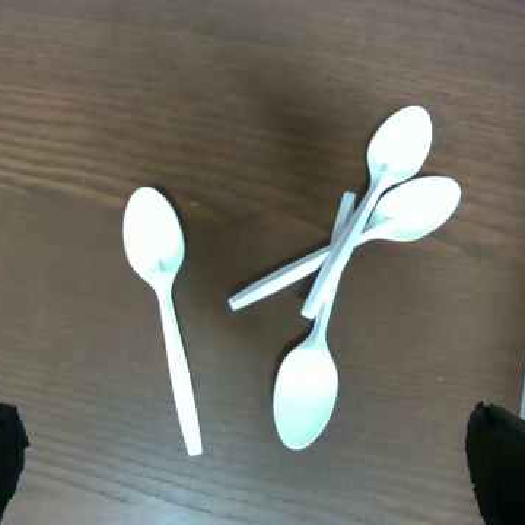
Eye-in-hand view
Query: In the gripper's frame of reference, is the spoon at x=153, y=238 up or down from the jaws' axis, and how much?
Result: Shift 47 millimeters down.
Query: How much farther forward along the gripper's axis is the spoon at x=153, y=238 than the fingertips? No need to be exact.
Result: About 208 millimeters.
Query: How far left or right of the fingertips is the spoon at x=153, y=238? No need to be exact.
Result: It comes to 54 millimeters left.
